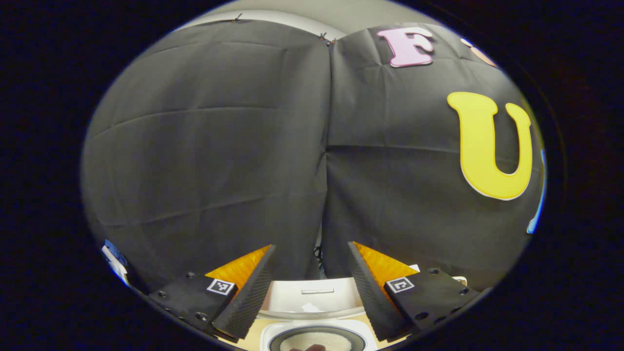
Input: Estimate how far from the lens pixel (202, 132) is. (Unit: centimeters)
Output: 43.2 cm
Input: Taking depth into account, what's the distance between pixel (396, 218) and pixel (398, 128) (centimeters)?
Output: 36.1 cm
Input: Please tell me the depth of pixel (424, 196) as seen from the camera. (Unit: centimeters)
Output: 40.2 cm
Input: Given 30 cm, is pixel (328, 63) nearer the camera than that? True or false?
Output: false
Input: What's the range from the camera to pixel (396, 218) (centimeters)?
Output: 49.2 cm
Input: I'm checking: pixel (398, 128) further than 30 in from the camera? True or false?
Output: false
